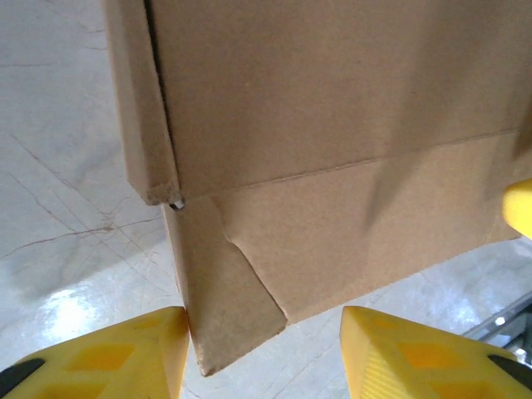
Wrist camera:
<question>How far does the hand have to reach forward to get level with the cardboard at (347, 140)? Use m. Leave out the unit.</question>
<answer>0.011</answer>
<question>What side-to-side motion aligns the claw with the cardboard at (347, 140)? Use m. Leave out the unit. Count left as positive.</question>
<answer>-0.021</answer>
<question>image from the wrist: is it up or down to get on the cardboard at (347, 140)</question>
<answer>up</answer>
